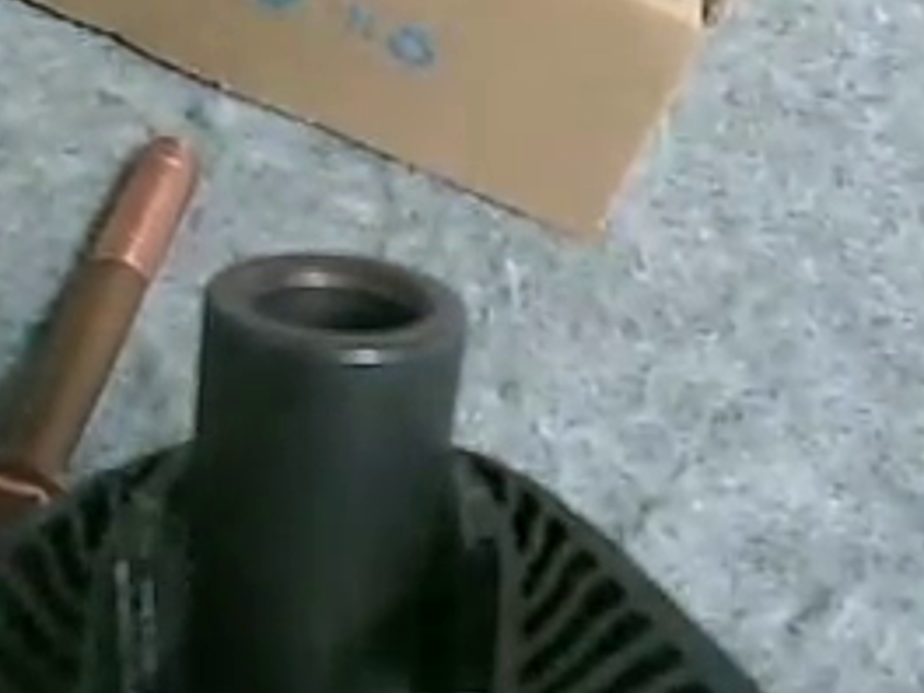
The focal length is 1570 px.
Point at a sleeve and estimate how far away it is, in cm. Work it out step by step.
Position in the image: (302, 404)
Edges: (179, 513), (440, 535)
Size in the image = sqrt((440 - 179)^2 + (535 - 513)^2) = 262 px
Physical size: about 2.0 cm
Distance = focal length * physical size / size in the image = 1570 * 2.0 / 262 = 12.0 cm
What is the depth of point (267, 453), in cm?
11.5
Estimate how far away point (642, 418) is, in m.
0.235
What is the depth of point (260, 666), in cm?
11.8
